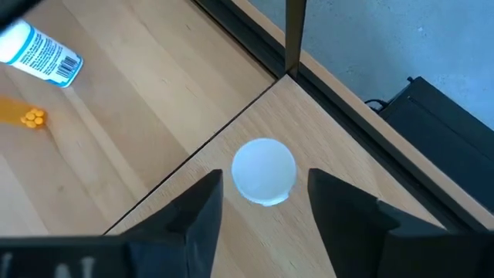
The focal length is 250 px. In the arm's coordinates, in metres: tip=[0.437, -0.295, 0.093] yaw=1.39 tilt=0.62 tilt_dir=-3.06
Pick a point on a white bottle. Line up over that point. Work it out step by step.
White bottle: at (32, 51)
Spot straight below the gripper: (279, 190)
Gap right in the image ≈ -0.202 m
Gap up in the image ≈ 0.113 m
Image right, in the arm's axes = (cos(yaw), sin(yaw)) = (cos(1.39), sin(1.39)) = (0.180, 0.984)
Image up, in the arm's axes = (-sin(yaw), cos(yaw)) = (-0.984, 0.180)
Move = gap right · image right + gap up · image up = -0.202 · (0.180, 0.984) + 0.113 · (-0.984, 0.180) = (-0.148, -0.178) m
Goal = tip + move = (0.437, -0.295) + (-0.148, -0.178) = (0.289, -0.473) m
Length of the move = √((-0.148)² + (-0.178)²) = 0.231 m
Already lined up (within 0.02 m)? 0.231 ≥ 0.02, so no
